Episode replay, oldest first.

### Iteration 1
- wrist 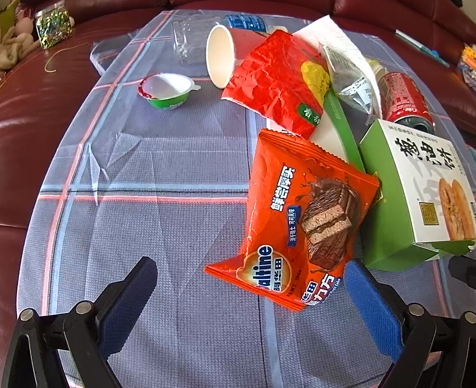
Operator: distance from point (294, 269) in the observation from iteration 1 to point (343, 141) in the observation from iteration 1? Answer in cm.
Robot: Just about 10.8 cm.

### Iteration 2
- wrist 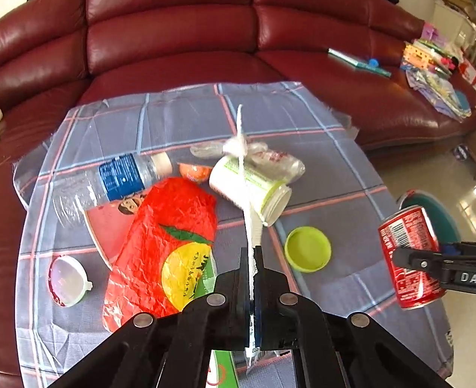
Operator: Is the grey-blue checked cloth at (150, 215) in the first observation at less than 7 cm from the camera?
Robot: no

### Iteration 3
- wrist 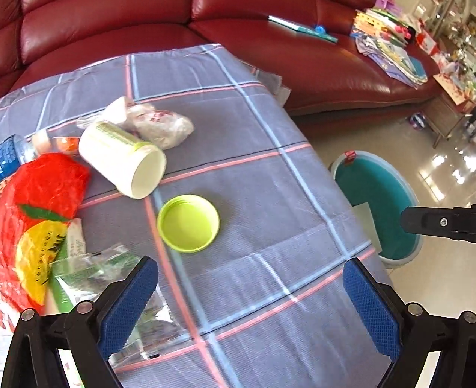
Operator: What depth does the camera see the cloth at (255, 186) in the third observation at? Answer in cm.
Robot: I'd estimate 25.2 cm.
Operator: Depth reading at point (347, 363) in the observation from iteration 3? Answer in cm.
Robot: Estimated at 16.0 cm.

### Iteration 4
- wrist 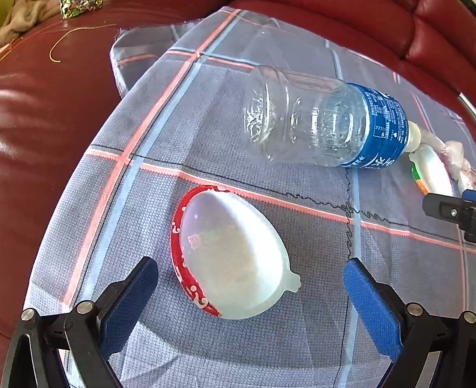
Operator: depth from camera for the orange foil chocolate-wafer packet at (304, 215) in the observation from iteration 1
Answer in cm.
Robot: Its depth is about 12.0 cm.
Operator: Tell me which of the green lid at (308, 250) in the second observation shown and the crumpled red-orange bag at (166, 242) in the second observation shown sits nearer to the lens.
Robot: It's the crumpled red-orange bag.
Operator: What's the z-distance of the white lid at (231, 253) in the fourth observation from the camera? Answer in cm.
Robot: Around 12.6 cm.
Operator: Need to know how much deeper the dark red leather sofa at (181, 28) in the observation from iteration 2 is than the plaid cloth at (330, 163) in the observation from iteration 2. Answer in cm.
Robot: The dark red leather sofa at (181, 28) in the observation from iteration 2 sits 35.0 cm further back.
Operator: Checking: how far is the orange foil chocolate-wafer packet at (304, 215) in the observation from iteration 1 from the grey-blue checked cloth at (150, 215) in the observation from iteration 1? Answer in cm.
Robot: ~10.8 cm
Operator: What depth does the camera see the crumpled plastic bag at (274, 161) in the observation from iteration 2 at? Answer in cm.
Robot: The camera is 30.1 cm from the crumpled plastic bag at (274, 161) in the observation from iteration 2.
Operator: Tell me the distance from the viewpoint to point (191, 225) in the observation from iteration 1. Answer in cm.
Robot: Around 16.0 cm.
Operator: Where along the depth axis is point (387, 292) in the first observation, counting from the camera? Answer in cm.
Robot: Looks like 7.1 cm.
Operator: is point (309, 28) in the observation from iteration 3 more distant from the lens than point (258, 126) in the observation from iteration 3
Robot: yes
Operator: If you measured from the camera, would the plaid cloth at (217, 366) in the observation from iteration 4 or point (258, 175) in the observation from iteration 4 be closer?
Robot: It looks like the plaid cloth at (217, 366) in the observation from iteration 4 is nearer.
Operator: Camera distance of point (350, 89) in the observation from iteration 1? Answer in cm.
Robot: Around 18.3 cm.
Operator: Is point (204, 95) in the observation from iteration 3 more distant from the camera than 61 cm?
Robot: no
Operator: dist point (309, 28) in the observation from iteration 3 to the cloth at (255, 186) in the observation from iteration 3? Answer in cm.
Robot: About 92.2 cm, straight-line.
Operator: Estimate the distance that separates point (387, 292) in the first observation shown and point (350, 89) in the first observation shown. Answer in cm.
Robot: About 18.4 cm.
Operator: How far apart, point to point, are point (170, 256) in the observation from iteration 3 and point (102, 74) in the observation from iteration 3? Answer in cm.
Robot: The distance is about 36.6 cm.
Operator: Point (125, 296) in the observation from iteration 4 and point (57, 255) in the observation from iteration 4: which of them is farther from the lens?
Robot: I think point (57, 255) in the observation from iteration 4.
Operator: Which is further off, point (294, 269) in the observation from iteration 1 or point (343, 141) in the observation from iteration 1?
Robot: It's point (343, 141) in the observation from iteration 1.
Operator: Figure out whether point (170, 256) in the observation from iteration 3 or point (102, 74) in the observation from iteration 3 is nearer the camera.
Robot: That would be point (170, 256) in the observation from iteration 3.
